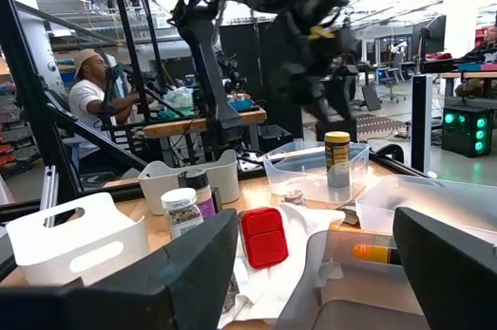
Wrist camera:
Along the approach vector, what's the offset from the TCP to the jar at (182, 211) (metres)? 0.259 metres.
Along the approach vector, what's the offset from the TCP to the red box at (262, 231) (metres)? 0.215 metres.
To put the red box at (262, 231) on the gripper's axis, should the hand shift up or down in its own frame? It's down in the gripper's frame.
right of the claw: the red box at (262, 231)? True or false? false
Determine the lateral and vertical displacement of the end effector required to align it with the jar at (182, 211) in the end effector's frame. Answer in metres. Move 0.146 metres left and 0.134 metres down.
